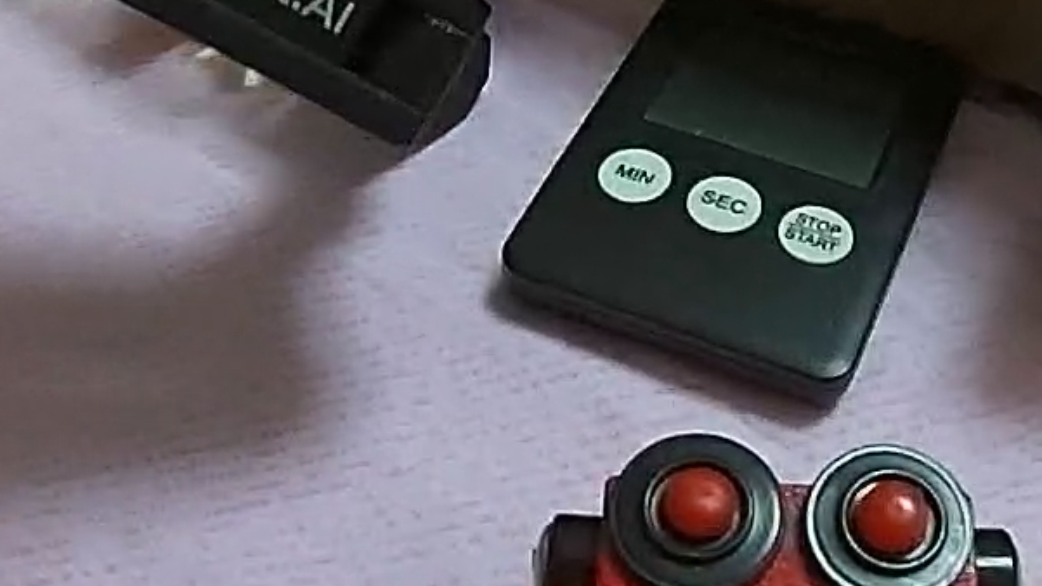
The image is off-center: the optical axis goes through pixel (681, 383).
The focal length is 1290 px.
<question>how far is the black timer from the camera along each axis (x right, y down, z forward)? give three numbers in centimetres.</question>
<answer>[1.1, -2.6, 18.4]</answer>
